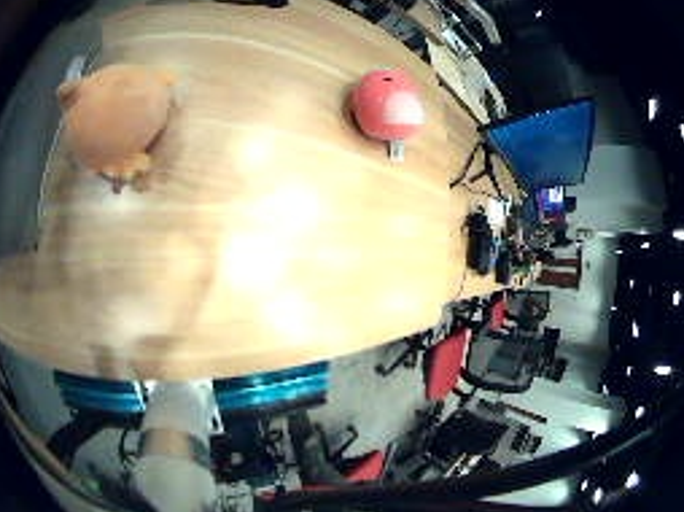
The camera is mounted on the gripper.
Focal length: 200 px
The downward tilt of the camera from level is 57°.
